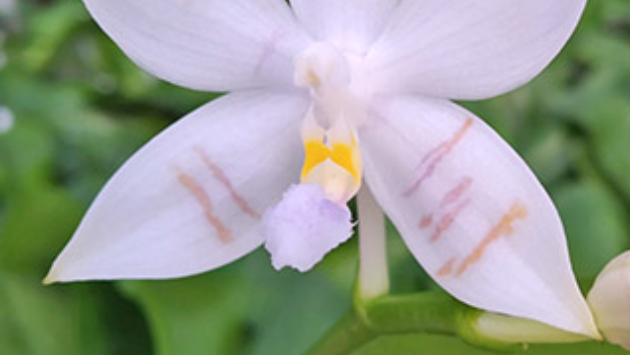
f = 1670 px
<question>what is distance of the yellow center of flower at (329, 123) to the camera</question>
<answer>The camera is 16.5 cm from the yellow center of flower at (329, 123).</answer>
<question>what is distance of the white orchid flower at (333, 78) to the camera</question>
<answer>The depth is 16.4 cm.</answer>
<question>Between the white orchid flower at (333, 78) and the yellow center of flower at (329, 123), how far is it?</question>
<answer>Looks like 0.5 cm.</answer>
